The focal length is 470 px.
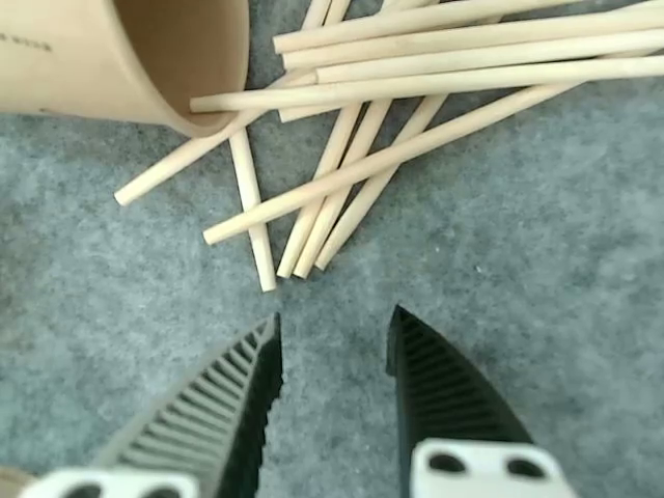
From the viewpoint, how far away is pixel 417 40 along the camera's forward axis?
0.109 metres

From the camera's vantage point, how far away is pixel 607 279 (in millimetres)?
120

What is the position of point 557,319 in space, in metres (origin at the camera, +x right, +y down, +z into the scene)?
(0.060, 0.020, 0.121)

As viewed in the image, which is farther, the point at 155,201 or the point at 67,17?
the point at 155,201

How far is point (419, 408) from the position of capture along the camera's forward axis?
3.13 inches

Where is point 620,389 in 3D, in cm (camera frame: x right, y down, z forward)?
(7.7, 3.8, 12.1)

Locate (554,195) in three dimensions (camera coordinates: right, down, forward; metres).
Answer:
(0.058, -0.012, 0.119)

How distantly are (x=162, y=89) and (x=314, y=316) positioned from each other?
2.63 inches

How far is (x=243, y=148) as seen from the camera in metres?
0.122

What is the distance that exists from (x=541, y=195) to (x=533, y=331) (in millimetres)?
35

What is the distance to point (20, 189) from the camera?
0.129 metres

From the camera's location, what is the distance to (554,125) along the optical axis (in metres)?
0.118

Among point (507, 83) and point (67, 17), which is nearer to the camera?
point (67, 17)

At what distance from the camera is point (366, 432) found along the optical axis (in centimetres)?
12.6

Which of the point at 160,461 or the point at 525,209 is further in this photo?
the point at 525,209

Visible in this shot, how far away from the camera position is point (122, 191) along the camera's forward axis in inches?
4.83

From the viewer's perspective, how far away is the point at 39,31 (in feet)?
0.274

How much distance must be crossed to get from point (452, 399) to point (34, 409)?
11.6 centimetres

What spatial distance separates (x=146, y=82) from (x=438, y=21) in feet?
0.217

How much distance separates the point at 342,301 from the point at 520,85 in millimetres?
68

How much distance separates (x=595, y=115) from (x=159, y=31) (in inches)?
4.31
